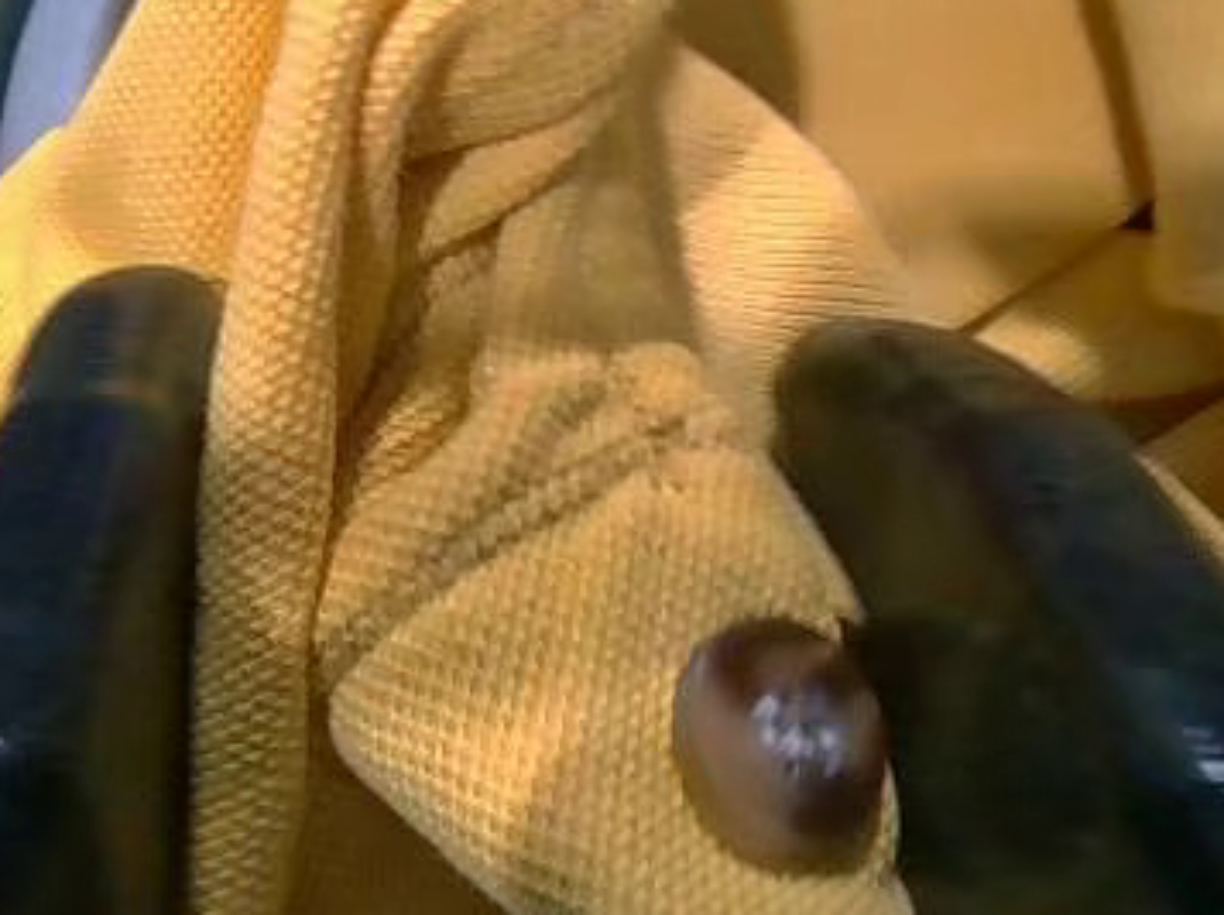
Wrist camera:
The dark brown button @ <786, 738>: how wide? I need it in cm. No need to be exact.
1 centimetre, roughly.
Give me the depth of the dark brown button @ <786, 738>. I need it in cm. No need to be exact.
It's roughly 7 centimetres from the lens.
